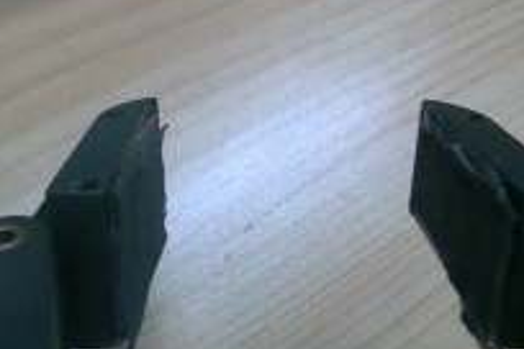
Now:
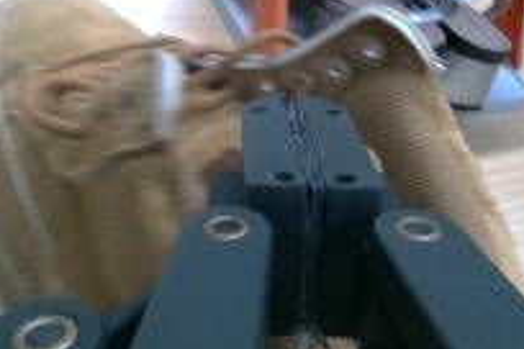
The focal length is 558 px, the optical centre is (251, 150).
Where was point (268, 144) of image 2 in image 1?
moved
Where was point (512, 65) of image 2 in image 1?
out of view
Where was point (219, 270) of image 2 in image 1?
on the gripper
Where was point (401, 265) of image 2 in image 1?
on the gripper
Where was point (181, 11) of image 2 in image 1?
out of view
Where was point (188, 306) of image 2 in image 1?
on the gripper
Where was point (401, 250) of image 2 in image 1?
on the gripper
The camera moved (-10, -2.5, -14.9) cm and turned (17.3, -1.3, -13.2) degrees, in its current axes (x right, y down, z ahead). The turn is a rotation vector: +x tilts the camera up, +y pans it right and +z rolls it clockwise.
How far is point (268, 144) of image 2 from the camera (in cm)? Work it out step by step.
Same point in image 1: it moved, so can't triangulate
Depth by eye ≈ 9.8 cm
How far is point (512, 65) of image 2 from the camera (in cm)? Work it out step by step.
Same point in image 1: out of view, so can't triangulate
Depth by eye ≈ 46.0 cm
